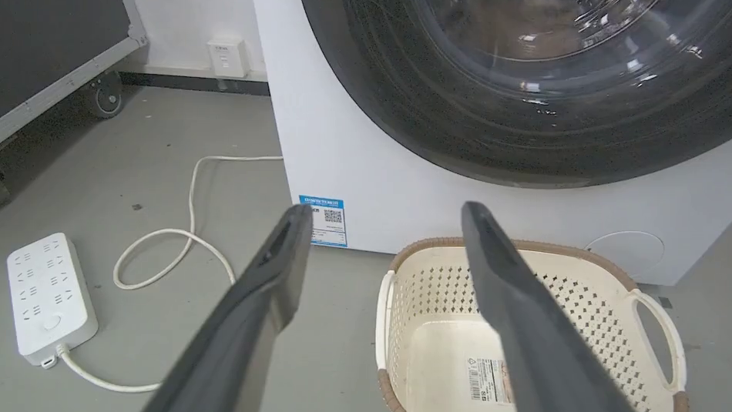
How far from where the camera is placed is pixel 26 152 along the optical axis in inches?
37.78

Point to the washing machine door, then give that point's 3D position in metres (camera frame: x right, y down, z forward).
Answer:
[441, 116], at (0.083, -0.098, 0.408)

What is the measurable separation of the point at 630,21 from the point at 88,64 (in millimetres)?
1095

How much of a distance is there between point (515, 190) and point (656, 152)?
0.542ft

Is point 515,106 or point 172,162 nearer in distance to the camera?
point 515,106

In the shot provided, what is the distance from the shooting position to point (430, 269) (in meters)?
0.51

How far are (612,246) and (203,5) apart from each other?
108.2 cm

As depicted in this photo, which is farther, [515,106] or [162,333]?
[162,333]

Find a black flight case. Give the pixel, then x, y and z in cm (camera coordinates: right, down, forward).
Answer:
(1,24), at (-68.3, -34.1, 70.0)

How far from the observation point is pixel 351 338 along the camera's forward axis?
0.56m

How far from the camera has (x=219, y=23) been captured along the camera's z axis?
3.319 ft

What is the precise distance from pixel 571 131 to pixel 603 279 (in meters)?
0.20

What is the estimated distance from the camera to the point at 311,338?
56.9 cm

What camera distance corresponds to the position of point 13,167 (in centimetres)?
91.9

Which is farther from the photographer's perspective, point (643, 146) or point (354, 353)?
point (354, 353)

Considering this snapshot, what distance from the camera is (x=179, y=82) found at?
116.7 cm

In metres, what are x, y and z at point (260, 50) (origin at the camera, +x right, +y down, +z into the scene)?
(-0.289, -0.427, 1.038)

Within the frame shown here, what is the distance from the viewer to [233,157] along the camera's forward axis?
900mm

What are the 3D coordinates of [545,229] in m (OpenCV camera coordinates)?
(0.257, 0.034, 0.526)
